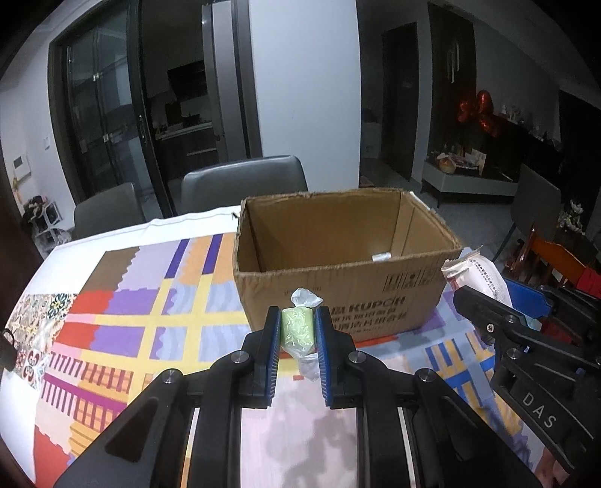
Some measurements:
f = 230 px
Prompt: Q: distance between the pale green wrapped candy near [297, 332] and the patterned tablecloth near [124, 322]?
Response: ~39.1 cm

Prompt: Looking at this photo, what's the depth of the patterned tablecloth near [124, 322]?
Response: ~32.3 cm

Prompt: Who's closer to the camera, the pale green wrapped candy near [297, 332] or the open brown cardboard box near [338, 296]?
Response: the pale green wrapped candy

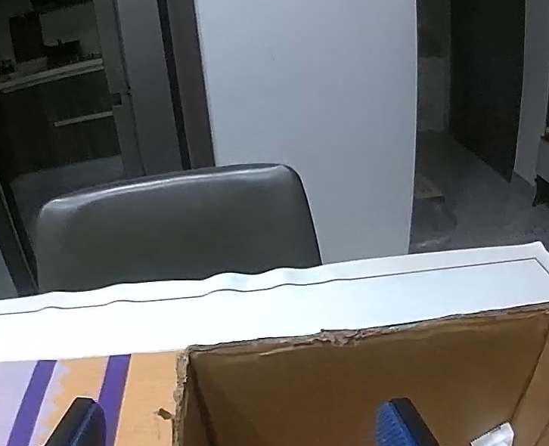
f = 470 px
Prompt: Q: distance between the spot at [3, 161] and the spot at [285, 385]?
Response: ~152.8 cm

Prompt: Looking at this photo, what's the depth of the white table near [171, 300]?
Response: ~53.8 cm

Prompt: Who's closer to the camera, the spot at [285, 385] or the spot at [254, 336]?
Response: the spot at [285, 385]

